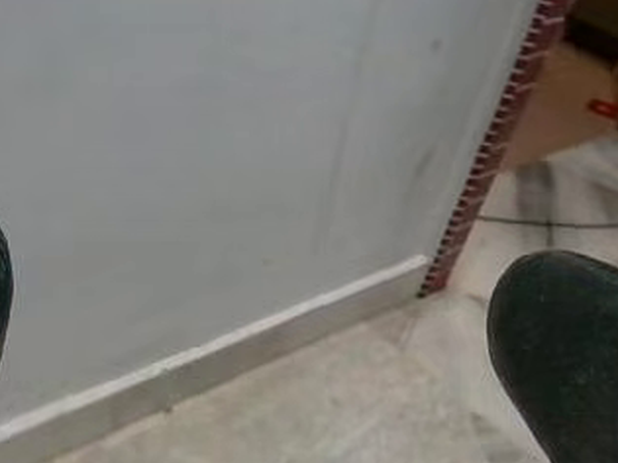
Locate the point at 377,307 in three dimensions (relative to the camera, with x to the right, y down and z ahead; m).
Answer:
(0.103, 0.119, 1.275)

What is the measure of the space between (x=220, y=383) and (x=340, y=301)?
0.713 ft

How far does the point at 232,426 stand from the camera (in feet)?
3.48

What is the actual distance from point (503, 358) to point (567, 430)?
0.02m

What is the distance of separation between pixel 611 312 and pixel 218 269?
905mm

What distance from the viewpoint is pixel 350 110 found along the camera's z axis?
96.6 centimetres

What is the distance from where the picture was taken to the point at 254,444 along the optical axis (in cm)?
105.0

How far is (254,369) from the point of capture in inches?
44.98

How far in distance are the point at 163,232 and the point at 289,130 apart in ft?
0.61

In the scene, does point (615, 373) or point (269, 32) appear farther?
point (269, 32)

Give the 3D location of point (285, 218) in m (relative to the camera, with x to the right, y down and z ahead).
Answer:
(-0.032, -0.016, 1.007)

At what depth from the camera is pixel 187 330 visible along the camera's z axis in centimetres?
101.4

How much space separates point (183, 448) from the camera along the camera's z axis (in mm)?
1020

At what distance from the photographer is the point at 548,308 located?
9.7 centimetres

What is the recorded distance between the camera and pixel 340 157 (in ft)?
3.31

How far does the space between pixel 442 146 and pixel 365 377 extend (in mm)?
350

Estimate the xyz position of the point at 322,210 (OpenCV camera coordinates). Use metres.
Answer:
(0.015, -0.026, 1.050)

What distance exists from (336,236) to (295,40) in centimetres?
34.0

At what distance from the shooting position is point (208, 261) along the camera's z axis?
96.0 cm
